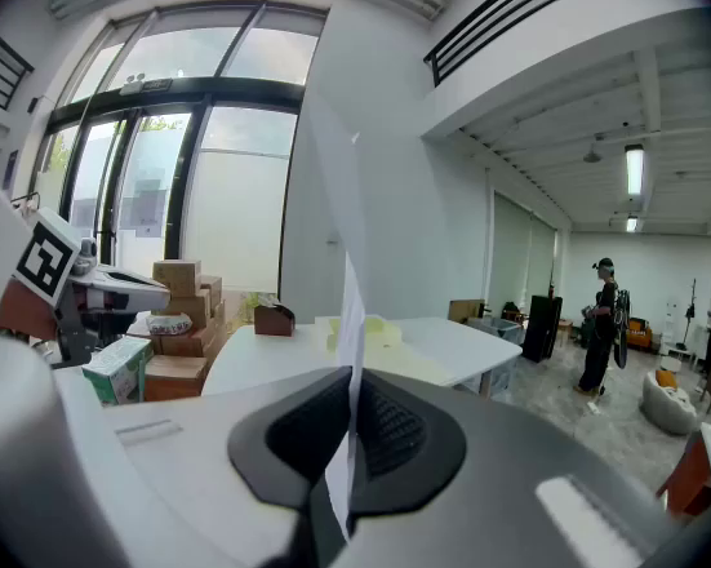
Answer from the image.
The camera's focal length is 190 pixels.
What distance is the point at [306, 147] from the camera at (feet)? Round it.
4 feet

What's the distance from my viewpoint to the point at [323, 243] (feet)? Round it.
5 feet

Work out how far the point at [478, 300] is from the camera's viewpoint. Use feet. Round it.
7 feet

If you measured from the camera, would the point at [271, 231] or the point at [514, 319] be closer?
the point at [271, 231]

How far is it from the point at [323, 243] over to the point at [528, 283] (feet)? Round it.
13 feet

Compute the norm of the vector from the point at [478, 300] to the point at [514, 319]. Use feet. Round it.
4 feet

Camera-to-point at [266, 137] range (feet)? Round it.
5 feet

